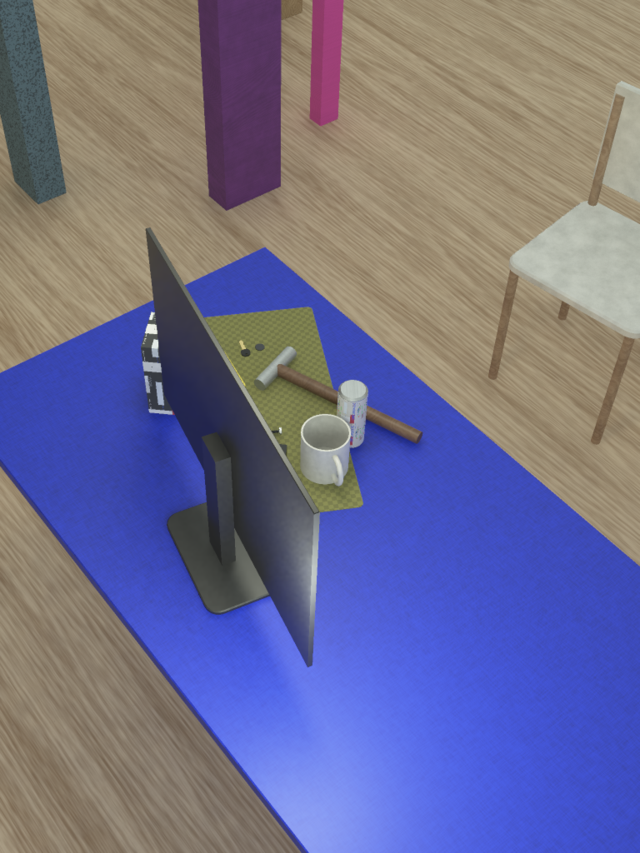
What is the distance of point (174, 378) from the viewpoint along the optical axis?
1.83 meters

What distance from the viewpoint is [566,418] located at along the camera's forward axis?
3.29 m

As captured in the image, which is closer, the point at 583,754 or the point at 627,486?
the point at 583,754

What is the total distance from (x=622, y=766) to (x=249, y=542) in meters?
0.65

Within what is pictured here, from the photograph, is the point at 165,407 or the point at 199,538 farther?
the point at 165,407

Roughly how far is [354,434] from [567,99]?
2988mm

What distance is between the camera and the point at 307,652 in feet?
5.15

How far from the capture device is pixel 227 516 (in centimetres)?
172.7

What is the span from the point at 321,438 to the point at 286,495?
0.58 metres

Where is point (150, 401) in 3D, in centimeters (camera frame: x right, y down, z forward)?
(-31.6, -4.7, 203.4)

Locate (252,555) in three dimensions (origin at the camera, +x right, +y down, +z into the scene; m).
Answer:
(-0.105, 0.201, 1.702)

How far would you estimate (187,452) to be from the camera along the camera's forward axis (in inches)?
78.58

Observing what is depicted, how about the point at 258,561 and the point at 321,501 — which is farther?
the point at 321,501

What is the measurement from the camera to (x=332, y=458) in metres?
1.90

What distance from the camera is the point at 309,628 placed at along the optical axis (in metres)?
1.52

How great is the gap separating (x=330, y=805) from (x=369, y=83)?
11.607ft

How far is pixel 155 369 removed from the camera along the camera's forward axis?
1969 millimetres
